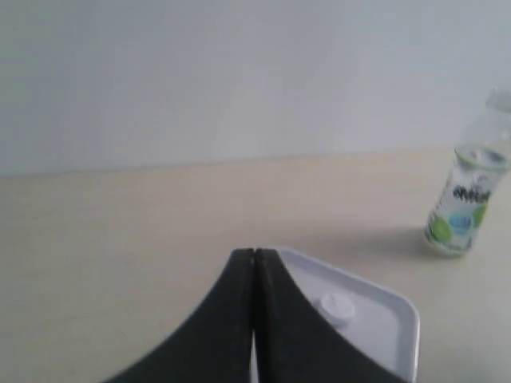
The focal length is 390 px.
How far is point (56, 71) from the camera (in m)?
0.545
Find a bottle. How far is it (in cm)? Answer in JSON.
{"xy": [483, 151], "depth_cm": 47.3}
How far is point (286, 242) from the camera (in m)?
0.552
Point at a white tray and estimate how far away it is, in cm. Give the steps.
Pixel: (382, 329)
Edge pixels: (278, 250), (418, 349)
Apparent size = √((418 - 278)² + (349 - 250)²) = 171 px
True size ≈ 19.4 cm
Depth = focal length × true size / apparent size = 390 × 19.4 / 171 = 44.2 cm
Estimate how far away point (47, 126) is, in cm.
58.1
